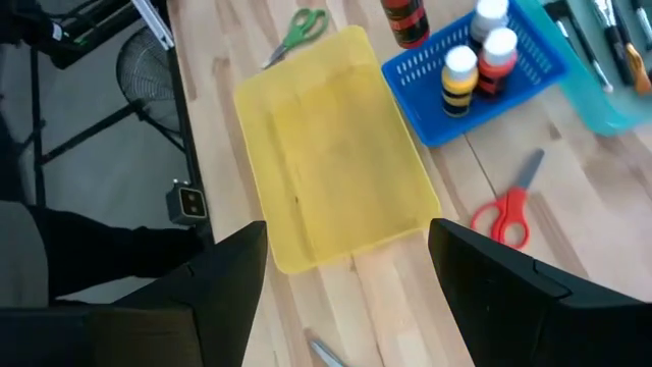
For the yellow tray at <344, 188> and the white cap at <460, 60>, which is farther from the gripper's fingertips? Answer: the yellow tray
Would the red paint bottle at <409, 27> need to travel left to come in line with the gripper, which stays still? Return a boolean. Answer: true
If the robot picked up the red paint bottle, which way would it have to carry it in the image to reach the yellow tray at <344, 188>, down or up? Answer: down
